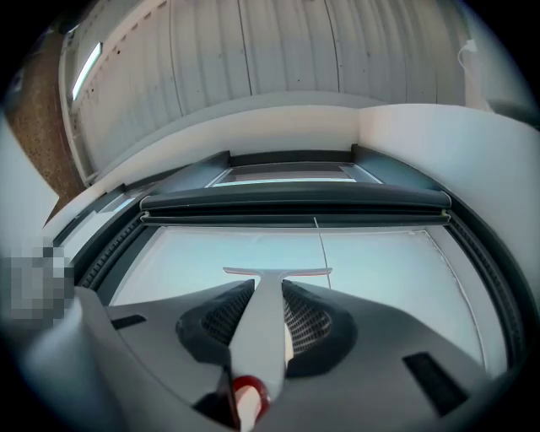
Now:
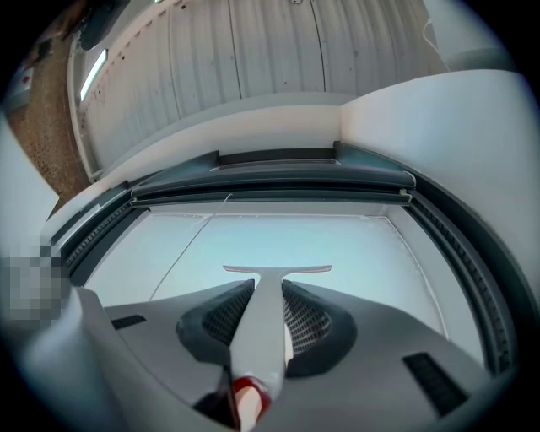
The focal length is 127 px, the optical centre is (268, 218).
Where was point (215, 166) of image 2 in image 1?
[227, 168]
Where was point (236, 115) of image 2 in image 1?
[249, 112]
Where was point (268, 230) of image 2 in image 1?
[341, 253]
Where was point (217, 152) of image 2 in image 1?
[227, 152]
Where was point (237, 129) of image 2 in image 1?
[250, 128]
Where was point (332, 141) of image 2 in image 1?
[349, 144]
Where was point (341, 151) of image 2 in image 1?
[361, 155]
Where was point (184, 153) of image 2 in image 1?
[188, 153]
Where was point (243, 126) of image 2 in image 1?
[257, 126]
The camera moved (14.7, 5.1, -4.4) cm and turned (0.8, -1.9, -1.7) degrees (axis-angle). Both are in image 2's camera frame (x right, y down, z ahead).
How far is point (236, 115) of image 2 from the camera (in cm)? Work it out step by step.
Match in image 1: (249, 112)
Lens distortion: too large to triangulate
Estimated depth ~ 73.9 cm
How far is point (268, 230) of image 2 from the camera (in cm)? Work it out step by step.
Match in image 1: (341, 253)
Lens distortion: too large to triangulate
Estimated depth ~ 26.4 cm
